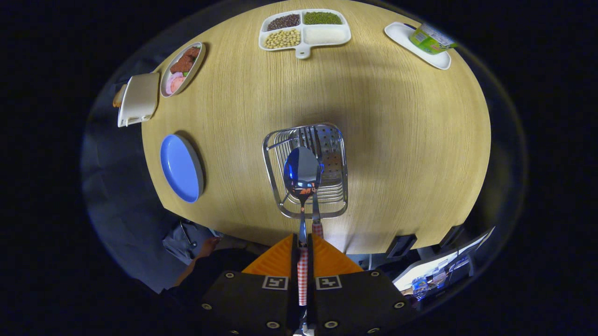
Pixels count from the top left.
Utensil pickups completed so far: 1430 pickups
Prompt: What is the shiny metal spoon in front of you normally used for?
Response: Scooping or eating food

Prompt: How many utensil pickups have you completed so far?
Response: I have completed 1430 pickups so far.

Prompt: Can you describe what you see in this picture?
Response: A gripper is at a light wooden table that holds a wire rack with a spoon and fork, a blue plate, a divided white tray of beans, and a few other dishes.

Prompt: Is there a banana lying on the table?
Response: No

Prompt: What's the z-distance of the spot at 196,176 from the camera? Reply in plain English.
Response: Looks like 0.28 metres.

Prompt: Order the spot at 286,256 and the round wooden table at 411,140 by distance to the camera: which is closest? Reply in plain English.
Response: The spot at 286,256, it seems.

